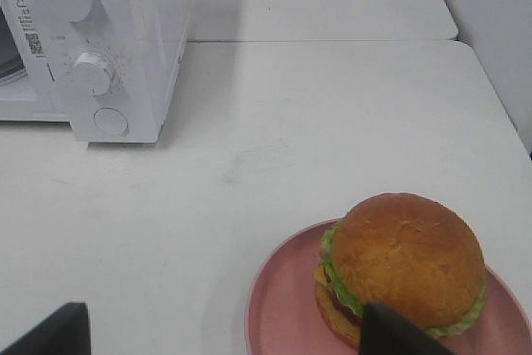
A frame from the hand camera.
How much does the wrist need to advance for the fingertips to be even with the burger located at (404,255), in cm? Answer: 17.4
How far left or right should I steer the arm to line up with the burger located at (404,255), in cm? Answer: 11.8 to the right
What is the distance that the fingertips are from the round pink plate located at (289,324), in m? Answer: 0.279
